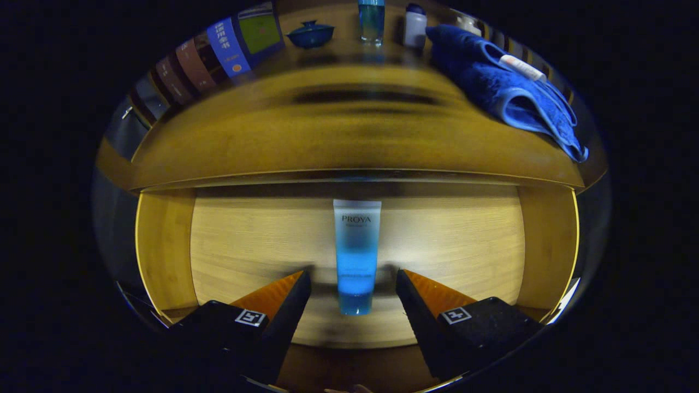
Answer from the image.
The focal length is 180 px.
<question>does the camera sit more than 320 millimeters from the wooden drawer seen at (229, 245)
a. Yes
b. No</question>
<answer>b</answer>
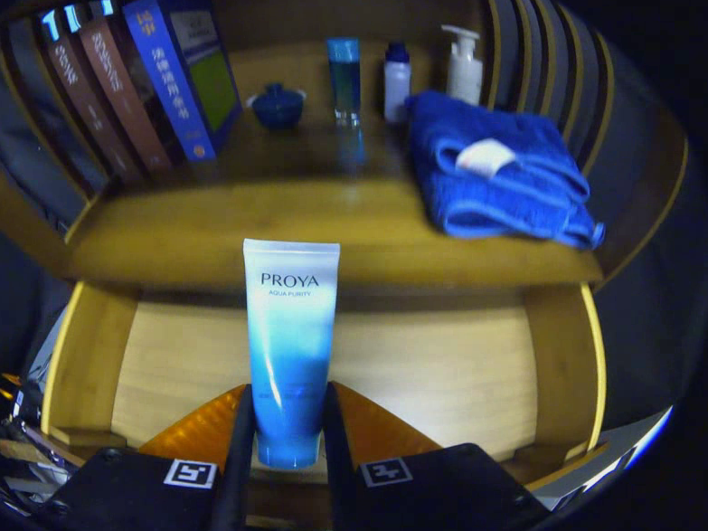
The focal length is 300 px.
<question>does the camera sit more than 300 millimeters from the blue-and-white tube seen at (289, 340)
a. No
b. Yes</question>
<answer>a</answer>
